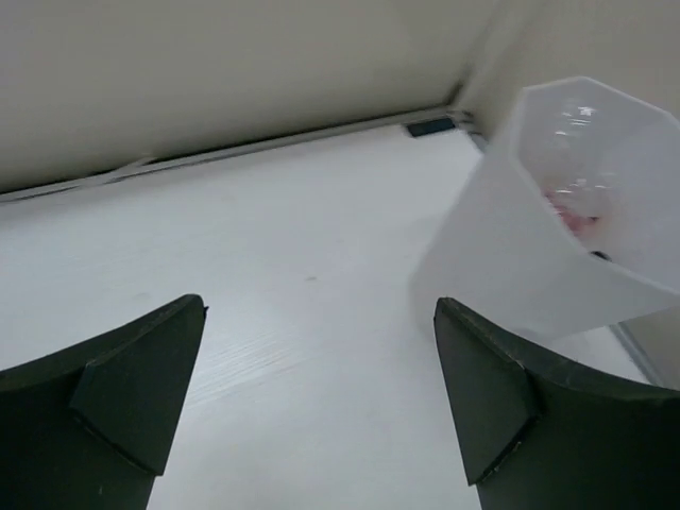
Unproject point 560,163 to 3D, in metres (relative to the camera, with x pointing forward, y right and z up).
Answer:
(0.455, 0.251, 0.105)

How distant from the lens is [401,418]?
0.49 meters

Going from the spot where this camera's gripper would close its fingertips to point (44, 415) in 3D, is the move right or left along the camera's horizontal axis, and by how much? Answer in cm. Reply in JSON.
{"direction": "left", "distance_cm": 4.4}

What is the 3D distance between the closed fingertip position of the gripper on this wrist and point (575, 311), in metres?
0.28

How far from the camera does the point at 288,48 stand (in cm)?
52.7

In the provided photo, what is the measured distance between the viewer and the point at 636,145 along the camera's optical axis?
1.352ft

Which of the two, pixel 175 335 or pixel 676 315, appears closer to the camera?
pixel 175 335

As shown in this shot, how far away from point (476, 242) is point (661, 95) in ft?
1.25

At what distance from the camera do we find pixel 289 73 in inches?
22.18

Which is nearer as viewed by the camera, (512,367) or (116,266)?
(512,367)

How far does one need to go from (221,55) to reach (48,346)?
0.38 meters

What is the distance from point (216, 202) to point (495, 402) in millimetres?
522

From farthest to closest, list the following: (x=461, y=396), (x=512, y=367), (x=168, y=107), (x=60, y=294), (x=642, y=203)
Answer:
(x=168, y=107)
(x=60, y=294)
(x=642, y=203)
(x=461, y=396)
(x=512, y=367)

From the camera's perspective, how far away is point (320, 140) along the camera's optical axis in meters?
0.66

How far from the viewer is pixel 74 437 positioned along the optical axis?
0.08 m

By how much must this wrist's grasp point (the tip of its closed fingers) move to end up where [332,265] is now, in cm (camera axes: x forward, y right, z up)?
(41.1, 0.5, 0.9)

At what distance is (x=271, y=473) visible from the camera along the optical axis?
0.43m

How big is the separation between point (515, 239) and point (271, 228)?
1.073 ft

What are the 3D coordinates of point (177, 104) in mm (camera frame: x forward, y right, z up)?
(525, -195, 196)

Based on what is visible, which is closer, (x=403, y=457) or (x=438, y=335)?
(x=438, y=335)

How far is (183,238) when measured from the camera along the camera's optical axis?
0.53 m

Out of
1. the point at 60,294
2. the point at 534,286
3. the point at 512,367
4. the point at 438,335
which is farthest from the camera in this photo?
the point at 60,294

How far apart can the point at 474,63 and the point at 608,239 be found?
16.48 inches

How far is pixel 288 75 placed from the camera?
0.57 meters

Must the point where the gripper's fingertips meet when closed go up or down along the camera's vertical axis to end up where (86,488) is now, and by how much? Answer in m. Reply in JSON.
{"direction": "down", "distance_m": 0.030}

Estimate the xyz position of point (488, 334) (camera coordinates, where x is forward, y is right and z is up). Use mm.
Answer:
(105, 39, -19)

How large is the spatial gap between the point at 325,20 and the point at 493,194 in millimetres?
326
